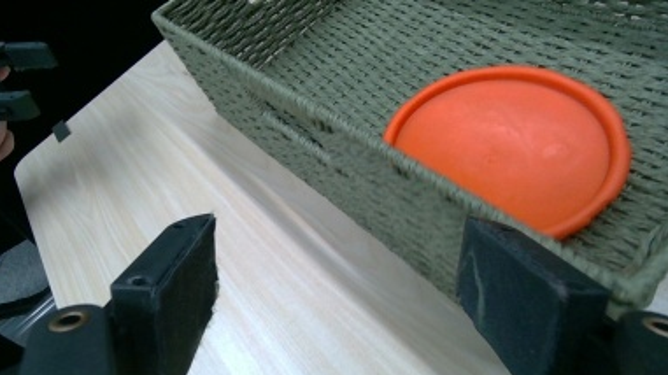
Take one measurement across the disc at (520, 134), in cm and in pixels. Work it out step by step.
Physical size ~ 14.2 cm
Edge pixels: (433, 84), (620, 192)
Size in the image = sqrt((620 - 433)**2 + (192 - 84)**2) = 216 px
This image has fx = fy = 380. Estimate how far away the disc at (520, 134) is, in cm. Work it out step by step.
Distance = focal length * physical size / size in the image = 380 * 14.2 / 216 = 25.0 cm
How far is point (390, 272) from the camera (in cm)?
26.3
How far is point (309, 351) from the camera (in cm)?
25.7
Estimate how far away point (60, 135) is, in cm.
53.9
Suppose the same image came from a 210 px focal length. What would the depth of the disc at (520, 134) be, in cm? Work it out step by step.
Distance = focal length * physical size / size in the image = 210 * 14.2 / 216 = 13.8 cm
